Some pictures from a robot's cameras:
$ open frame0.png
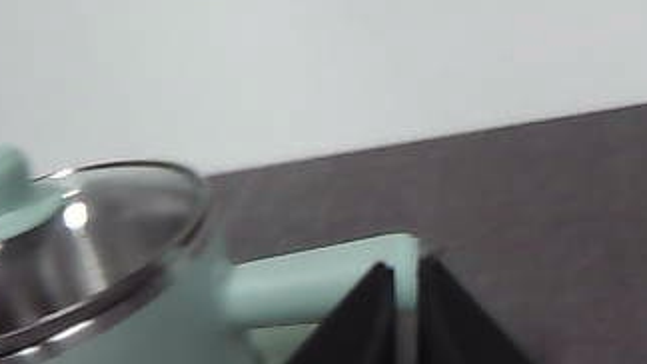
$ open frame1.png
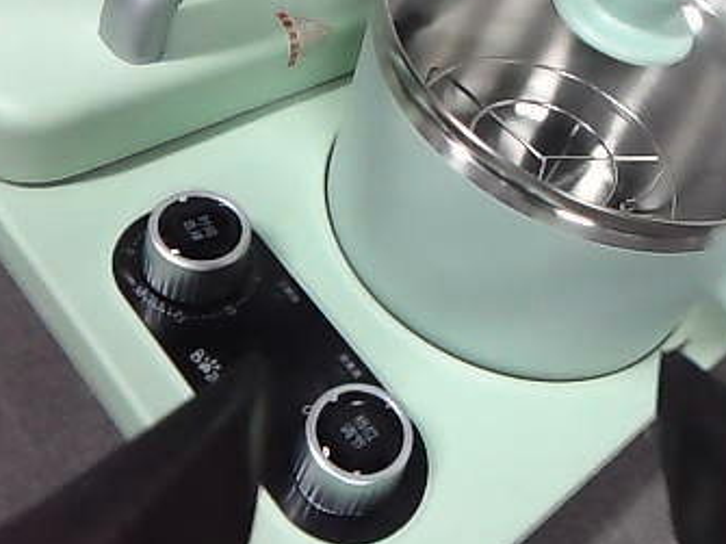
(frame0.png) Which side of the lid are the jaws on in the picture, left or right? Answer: right
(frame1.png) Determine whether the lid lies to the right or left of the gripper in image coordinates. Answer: right
